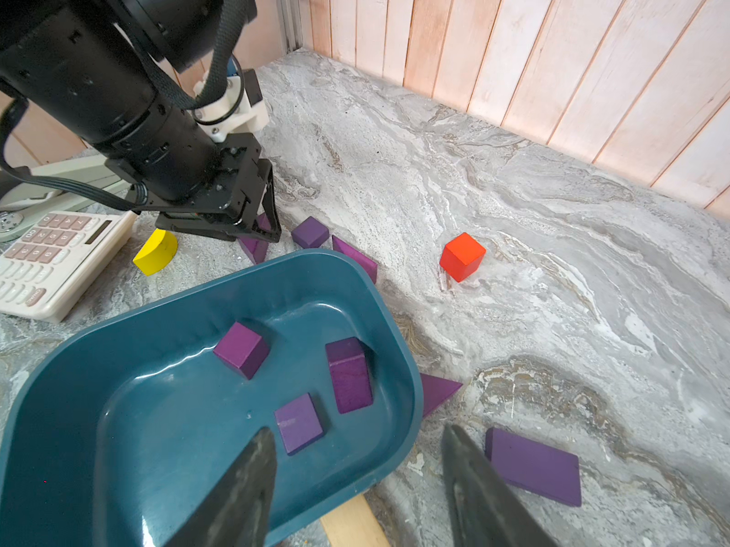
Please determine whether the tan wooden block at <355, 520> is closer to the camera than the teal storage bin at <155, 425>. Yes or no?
yes
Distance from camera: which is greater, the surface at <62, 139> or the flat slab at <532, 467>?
surface at <62, 139>
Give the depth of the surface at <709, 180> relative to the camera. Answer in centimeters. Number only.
38.8
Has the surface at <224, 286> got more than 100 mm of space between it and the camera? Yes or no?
yes
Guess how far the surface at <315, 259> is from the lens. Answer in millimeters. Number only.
268
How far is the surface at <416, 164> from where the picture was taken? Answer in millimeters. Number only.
434
